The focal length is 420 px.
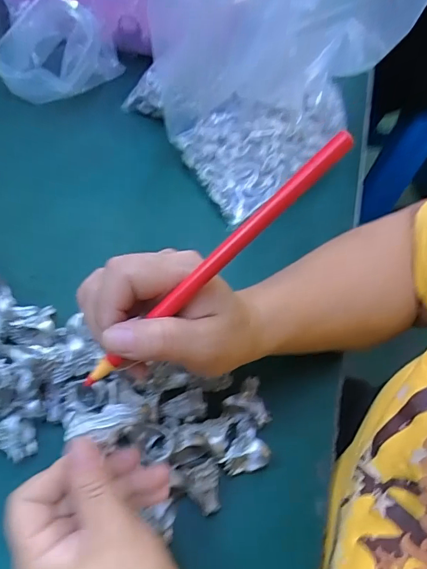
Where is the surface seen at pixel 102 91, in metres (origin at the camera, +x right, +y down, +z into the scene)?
(-0.128, -0.198, 0.520)

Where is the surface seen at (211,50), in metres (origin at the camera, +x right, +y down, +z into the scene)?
(-0.007, -0.202, 0.457)

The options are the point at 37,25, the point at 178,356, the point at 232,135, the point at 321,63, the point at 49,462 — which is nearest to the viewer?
the point at 178,356

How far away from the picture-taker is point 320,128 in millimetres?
465

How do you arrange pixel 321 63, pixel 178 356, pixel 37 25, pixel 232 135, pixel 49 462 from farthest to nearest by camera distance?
pixel 37 25 > pixel 232 135 > pixel 321 63 > pixel 49 462 > pixel 178 356

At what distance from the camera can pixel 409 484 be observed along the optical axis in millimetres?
212

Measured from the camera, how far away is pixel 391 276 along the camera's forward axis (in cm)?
31.2

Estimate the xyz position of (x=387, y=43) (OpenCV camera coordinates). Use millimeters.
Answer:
(120, -160, 369)

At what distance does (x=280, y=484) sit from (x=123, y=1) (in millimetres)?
492

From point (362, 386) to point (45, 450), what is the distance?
0.35 m

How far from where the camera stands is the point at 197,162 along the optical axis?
45.6cm

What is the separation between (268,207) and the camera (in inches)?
8.31

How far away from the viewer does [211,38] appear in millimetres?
457

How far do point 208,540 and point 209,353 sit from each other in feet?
0.48

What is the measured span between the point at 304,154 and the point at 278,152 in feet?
0.08

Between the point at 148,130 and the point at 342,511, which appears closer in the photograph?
the point at 342,511

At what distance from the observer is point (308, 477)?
289mm

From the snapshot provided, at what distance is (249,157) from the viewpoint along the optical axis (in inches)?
17.53

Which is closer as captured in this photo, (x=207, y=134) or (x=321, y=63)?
(x=321, y=63)

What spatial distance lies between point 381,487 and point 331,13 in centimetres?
34.8

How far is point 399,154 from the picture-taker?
99.7 cm

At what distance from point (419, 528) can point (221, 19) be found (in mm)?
447

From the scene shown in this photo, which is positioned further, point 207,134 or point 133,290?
point 207,134
